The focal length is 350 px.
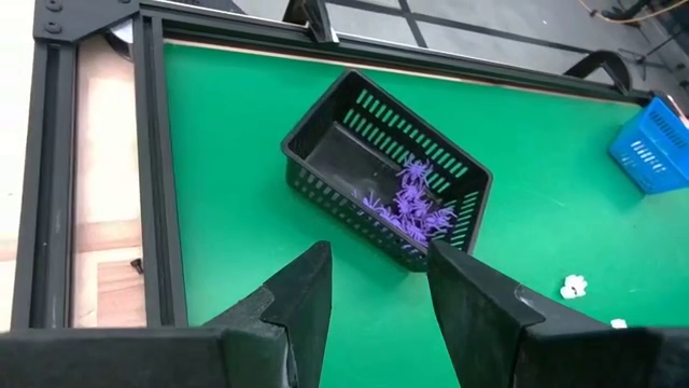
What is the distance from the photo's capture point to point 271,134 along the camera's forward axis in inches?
11.10

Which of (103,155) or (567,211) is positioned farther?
(567,211)

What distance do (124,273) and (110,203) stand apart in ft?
0.144

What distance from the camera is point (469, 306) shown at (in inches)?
3.04

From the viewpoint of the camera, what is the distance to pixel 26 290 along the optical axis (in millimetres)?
160

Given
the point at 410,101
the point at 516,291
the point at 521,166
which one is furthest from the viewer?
the point at 521,166

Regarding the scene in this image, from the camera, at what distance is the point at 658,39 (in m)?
4.244

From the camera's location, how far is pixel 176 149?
240mm

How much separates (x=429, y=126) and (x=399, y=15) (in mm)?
2026

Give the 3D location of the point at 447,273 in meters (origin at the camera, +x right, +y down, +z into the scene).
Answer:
(0.025, 0.019, 0.089)

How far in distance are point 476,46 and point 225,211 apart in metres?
2.450

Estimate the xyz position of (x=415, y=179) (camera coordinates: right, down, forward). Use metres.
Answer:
(0.061, -0.017, 0.317)

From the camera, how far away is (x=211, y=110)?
0.874ft

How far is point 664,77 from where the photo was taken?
3876mm

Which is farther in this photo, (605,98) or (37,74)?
(605,98)

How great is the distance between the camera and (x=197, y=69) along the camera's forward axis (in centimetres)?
27.7

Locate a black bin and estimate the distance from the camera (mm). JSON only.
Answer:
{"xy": [388, 178], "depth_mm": 314}

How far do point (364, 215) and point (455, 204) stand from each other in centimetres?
10.5
